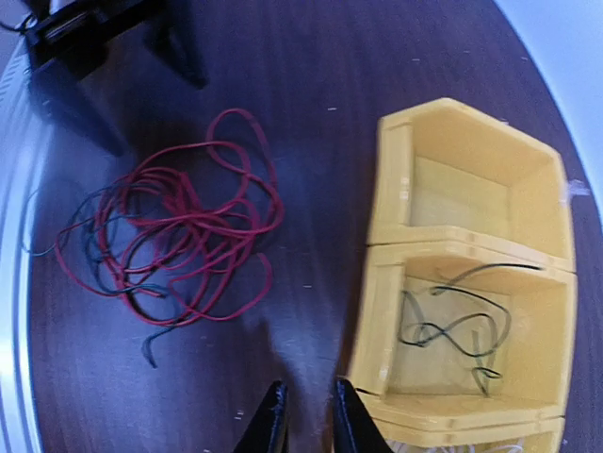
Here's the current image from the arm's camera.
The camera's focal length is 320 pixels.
**From the camera's point of view, which is nearer: the spot at pixel 375,418 or the spot at pixel 265,209?
(A) the spot at pixel 265,209
(B) the spot at pixel 375,418**
B

**Which is farther from the spot the photo was taken from, the spot at pixel 228,198 or the spot at pixel 152,326?
(A) the spot at pixel 228,198
(B) the spot at pixel 152,326**
A

**If I'm looking through this camera, how far away is the spot at pixel 161,48?
(A) 2.8 cm
(B) 10.7 cm
(C) 5.5 cm
(D) 21.0 cm**
D

**Depth of the spot at pixel 495,349 minus depth of the spot at pixel 128,314?
(A) 12.6 cm
(B) 23.8 cm
(C) 3.5 cm
(D) 6.6 cm**
C

